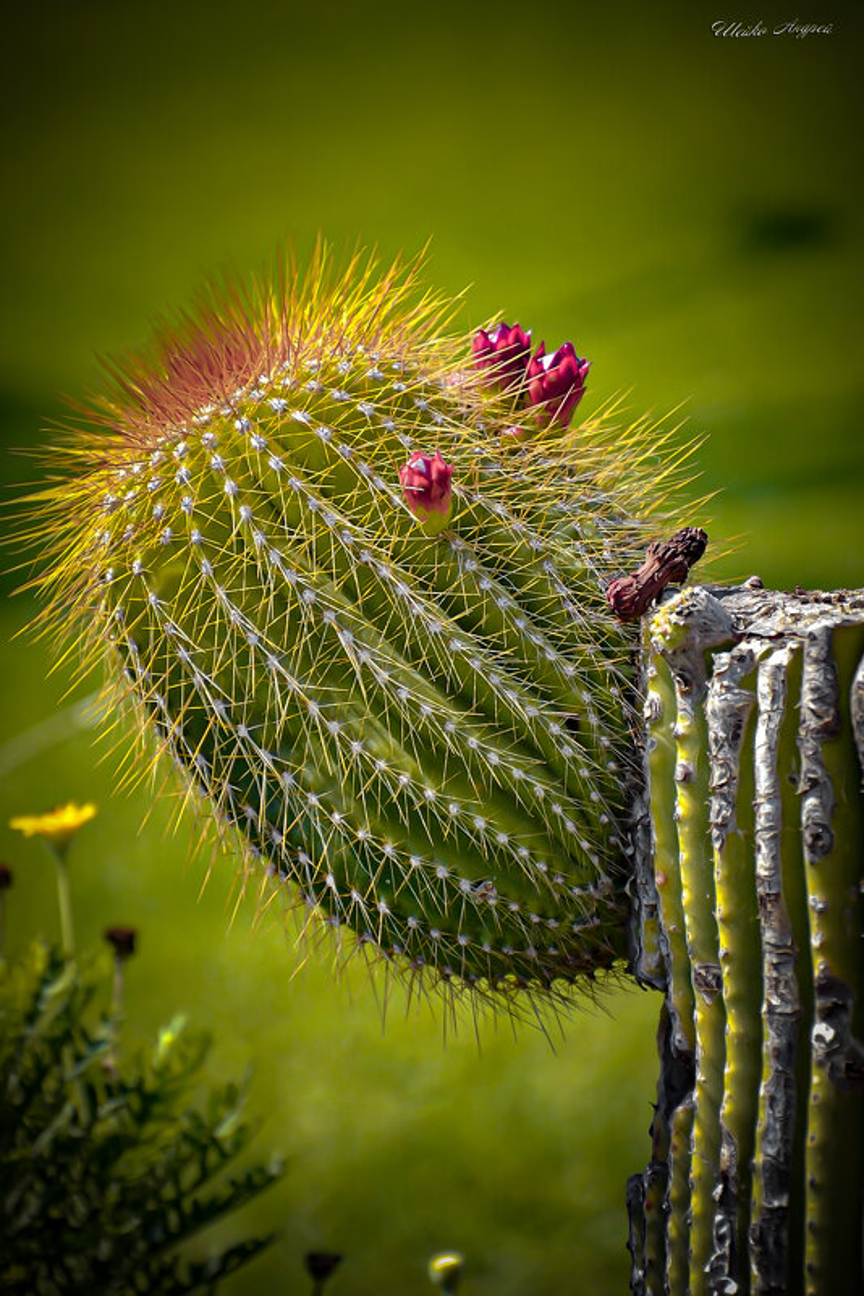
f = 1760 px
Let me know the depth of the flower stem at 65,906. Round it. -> Maybe 31 in.
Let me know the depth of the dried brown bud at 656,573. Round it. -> Maybe 26 in.
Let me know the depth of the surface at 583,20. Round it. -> Maybe 39 in.
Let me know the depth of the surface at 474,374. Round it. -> Maybe 29 in.
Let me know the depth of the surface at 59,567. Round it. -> Maybe 29 in.
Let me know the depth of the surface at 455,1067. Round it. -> Maybe 40 in.
